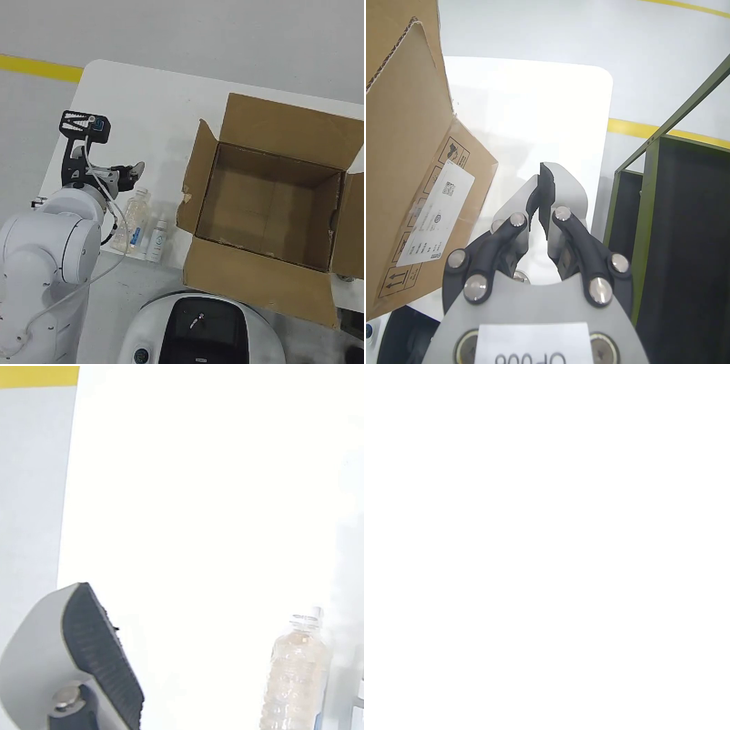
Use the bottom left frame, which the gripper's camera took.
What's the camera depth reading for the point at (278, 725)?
32.4 centimetres
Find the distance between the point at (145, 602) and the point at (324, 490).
25.0 centimetres
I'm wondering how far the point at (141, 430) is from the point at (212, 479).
11.0 centimetres
